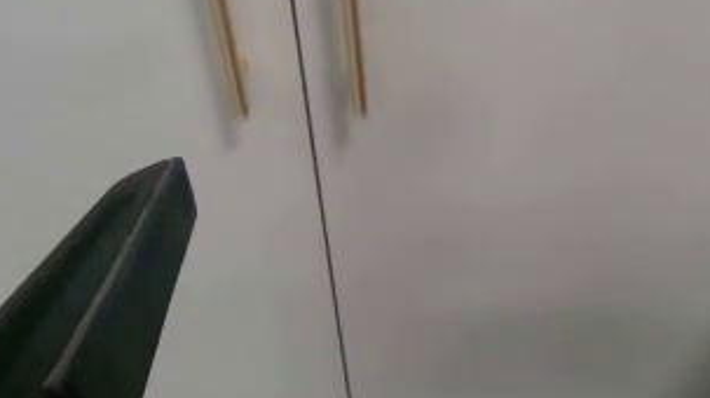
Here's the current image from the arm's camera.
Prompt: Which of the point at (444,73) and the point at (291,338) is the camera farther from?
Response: the point at (291,338)

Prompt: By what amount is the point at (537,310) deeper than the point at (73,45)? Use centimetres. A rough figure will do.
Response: 15 cm

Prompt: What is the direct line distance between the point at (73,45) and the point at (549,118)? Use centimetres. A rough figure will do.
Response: 32 cm

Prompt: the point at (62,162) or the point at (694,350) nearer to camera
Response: the point at (62,162)

